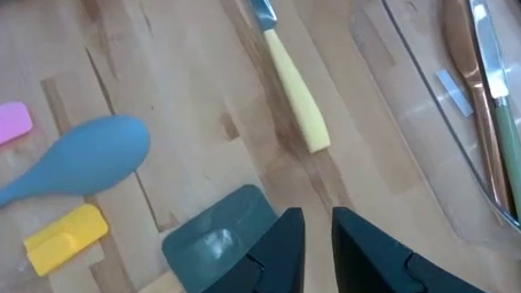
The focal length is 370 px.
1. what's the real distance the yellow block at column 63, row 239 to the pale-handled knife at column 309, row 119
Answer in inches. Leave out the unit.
8.1
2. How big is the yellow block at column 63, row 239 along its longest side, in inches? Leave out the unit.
2.3
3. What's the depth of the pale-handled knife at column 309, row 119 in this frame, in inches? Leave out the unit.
11.4
